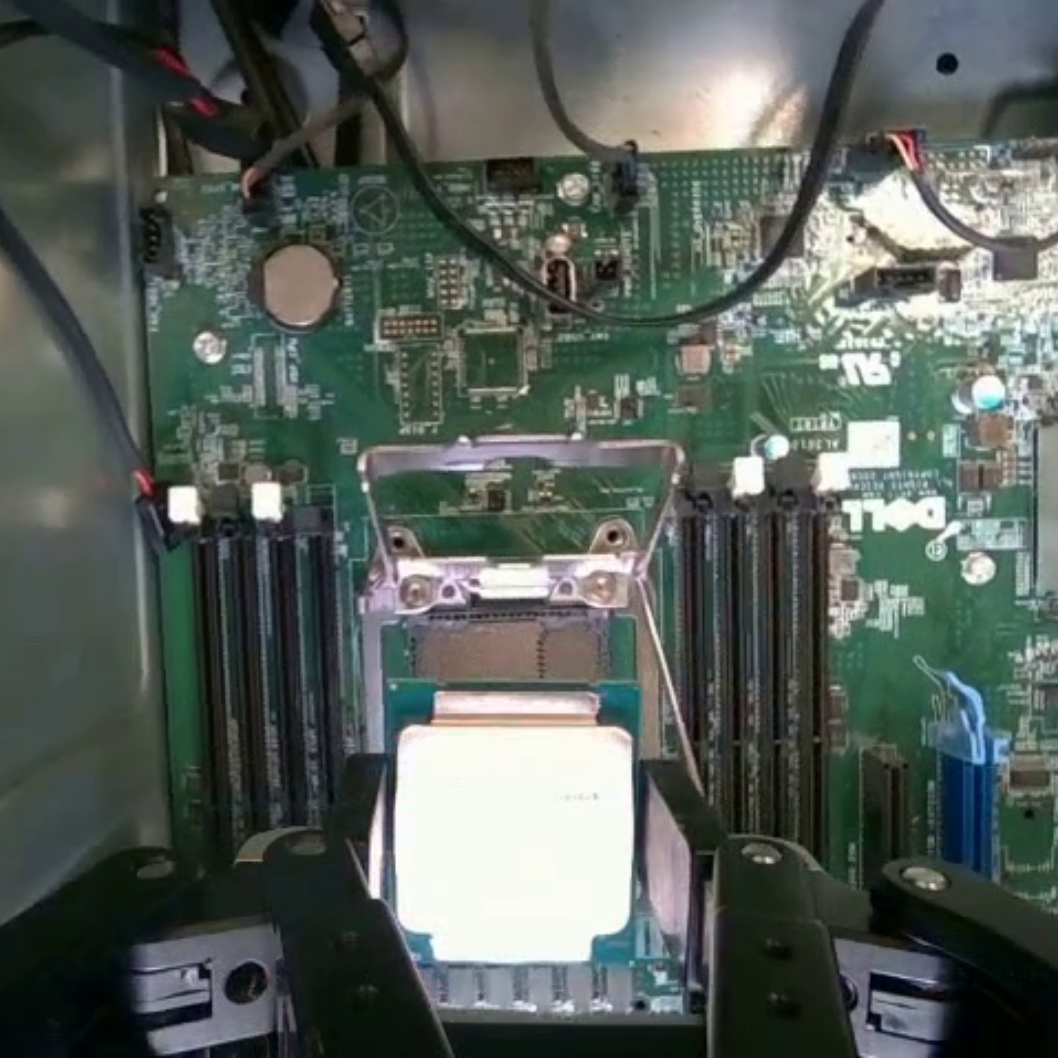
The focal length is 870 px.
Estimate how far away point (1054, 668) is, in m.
0.224
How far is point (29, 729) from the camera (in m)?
0.168
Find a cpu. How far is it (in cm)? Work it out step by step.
Position in the image: (515, 822)
Edges: (513, 692), (513, 964)
Span in the image = 964 - 692 = 272 px
Physical span ≈ 4.4 cm
Distance from the camera = focal length · physical span / span in the image = 870 · 4.4 / 272 = 14.1 cm
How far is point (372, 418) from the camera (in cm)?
22.6
